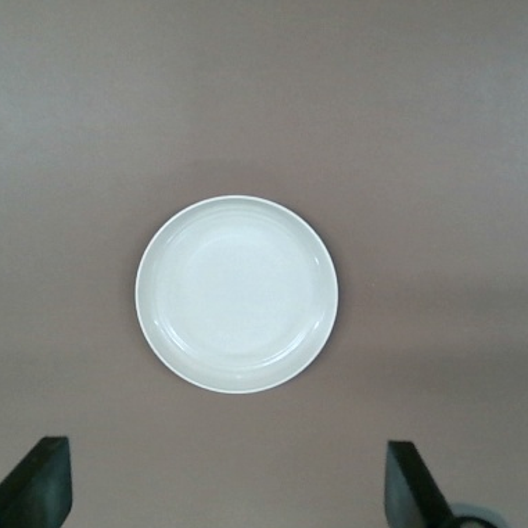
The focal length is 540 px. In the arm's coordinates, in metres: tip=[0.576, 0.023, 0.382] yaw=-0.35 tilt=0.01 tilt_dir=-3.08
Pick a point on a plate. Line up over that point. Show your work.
Plate: at (234, 283)
Spot straight below the gripper: (258, 270)
Error right in the picture: about -0.024 m
Error up in the picture: about -0.012 m
Picture right, in the arm's axes = (cos(yaw), sin(yaw)) = (cos(-0.35), sin(-0.35)) = (0.939, -0.343)
Picture up, in the arm's axes = (-sin(yaw), cos(yaw)) = (0.343, 0.939)
Move = error right * picture right + error up * picture up = -0.024 * (0.939, -0.343) + (-0.012) * (0.343, 0.939) = (-0.027, -0.003) m
New position = tip + move = (0.576, 0.023) + (-0.027, -0.003) = (0.549, 0.020) m
Length of the move = sqrt((-0.027)^2 + (-0.003)^2) = 0.027 m
Lined up already (within 0.02 m)? 0.027 >= 0.02, so no
